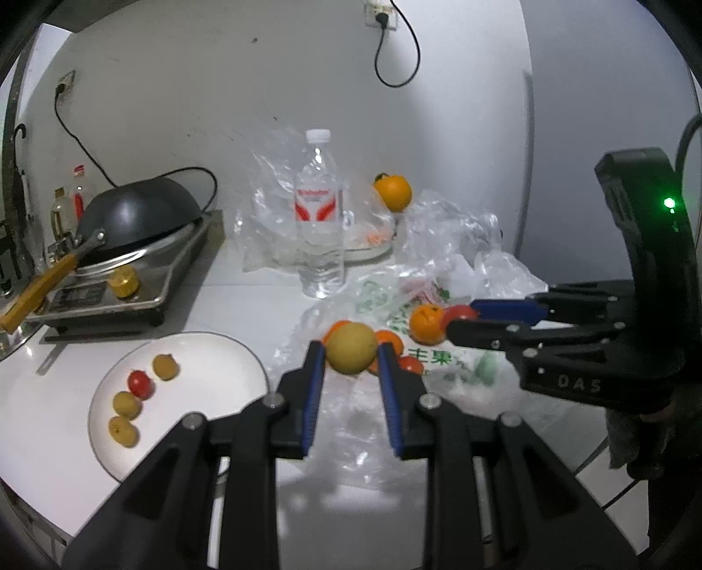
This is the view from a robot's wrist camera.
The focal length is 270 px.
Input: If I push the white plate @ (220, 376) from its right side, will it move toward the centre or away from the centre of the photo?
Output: away from the centre
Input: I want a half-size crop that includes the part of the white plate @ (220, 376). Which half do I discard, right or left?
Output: right
